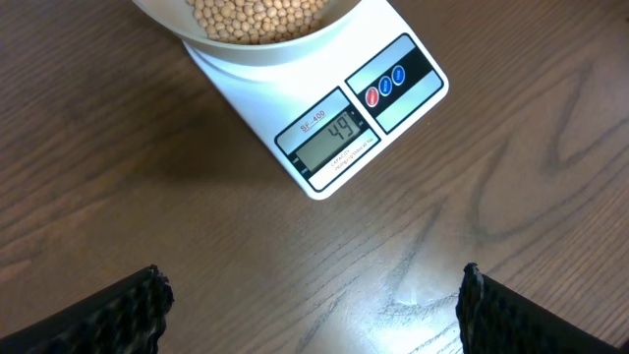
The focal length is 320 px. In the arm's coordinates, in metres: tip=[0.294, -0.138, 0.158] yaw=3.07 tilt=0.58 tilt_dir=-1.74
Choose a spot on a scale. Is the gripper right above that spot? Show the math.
Scale: pixel (314, 98)
Spot straight below the gripper: (302, 243)
Offset right in the image ~ 0.007 m
Offset up in the image ~ 0.114 m
Image right, in the arm's axes = (cos(yaw), sin(yaw)) = (cos(3.07), sin(3.07)) = (-0.997, 0.072)
Image up, in the arm's axes = (-sin(yaw), cos(yaw)) = (-0.072, -0.997)
Move = offset right * image right + offset up * image up = 0.007 * (-0.997, 0.072) + 0.114 * (-0.072, -0.997) = (-0.015, -0.113) m
Goal = tip + move = (0.294, -0.138) + (-0.015, -0.113) = (0.279, -0.251) m
Distance to move = sqrt((-0.015)**2 + (-0.113)**2) = 0.114 m
Lined up (within 0.02 m)? 0.114 >= 0.02, so no
